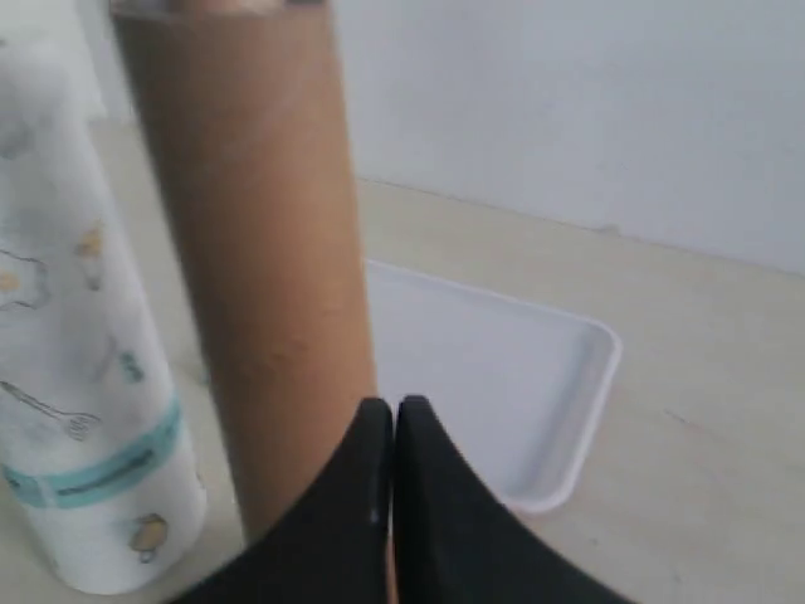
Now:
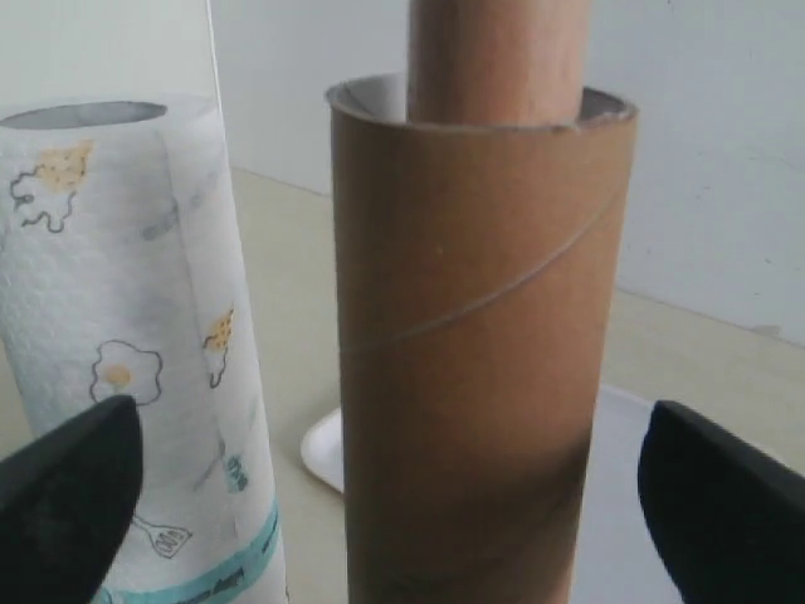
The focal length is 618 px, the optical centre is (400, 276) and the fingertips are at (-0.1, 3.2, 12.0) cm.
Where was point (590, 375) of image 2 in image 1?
[344, 205]
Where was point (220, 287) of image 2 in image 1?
[85, 202]
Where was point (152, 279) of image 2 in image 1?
[18, 195]
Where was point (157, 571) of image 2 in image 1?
[73, 453]
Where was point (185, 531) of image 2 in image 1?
[93, 417]
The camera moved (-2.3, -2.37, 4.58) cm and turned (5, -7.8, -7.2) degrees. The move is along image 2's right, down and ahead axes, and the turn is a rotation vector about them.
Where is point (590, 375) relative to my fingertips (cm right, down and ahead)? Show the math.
Match in image 1: (344, 205)
Lens distortion: small
With the camera's turn undone = (344, 205) rotated by (-5, 7.8, 7.2) degrees = (434, 258)
Disparity in x = 434 - 590 = -156 px
Pixels from centre = 434 - 400 = 34 px
Depth = (focal length * move right - pixels from centre * move ahead) / disparity = (618 * (-2.3) - 34 * 4.58) / (-156) = (-1421.4 - 155.72) / (-156) = -1577.12 / (-156) = 10.1 cm
Right of the camera = (x - centre x) * depth / focal length = (590 - 400) * 10.1 / 618 = 3.1 cm
Down from the camera = (y - centre y) * depth / focal length = (375 - 276) * 10.1 / 618 = 1.6 cm
Offset = (right, down, depth) - fingertips = (3.1, 1.6, 10.1) - (-0.1, 3.2, 12.0) = (3.2, -1.6, -1.9) cm
Would closing now pinch that exact spot? no
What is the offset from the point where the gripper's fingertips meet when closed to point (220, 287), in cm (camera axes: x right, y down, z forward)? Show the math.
Match in image 1: (85, 202)
Lens distortion: small
With the camera's turn undone = (85, 202) rotated by (-5, 7.8, 7.2) degrees = (194, 228)
Disparity in y = 228 - 287 = -59 px
Pixels from centre = 228 - 276 = -48 px
Depth = (focal length * move down - pixels from centre * move ahead) / disparity = (618 * (-2.37) - (-48) * 4.58) / (-59) = (-1464.66 - (-219.84)) / (-59) = -1244.82 / (-59) = 21.1 cm
Right of the camera = (x - centre x) * depth / focal length = (220 - 400) * 21.1 / 618 = -6.1 cm
Down from the camera = (y - centre y) * depth / focal length = (287 - 276) * 21.1 / 618 = 0.4 cm
Offset = (right, down, depth) - fingertips = (-6.1, 0.4, 21.1) - (-0.1, 3.2, 12.0) = (-6.0, -2.8, 9.1) cm
Would closing now pinch that exact spot? no
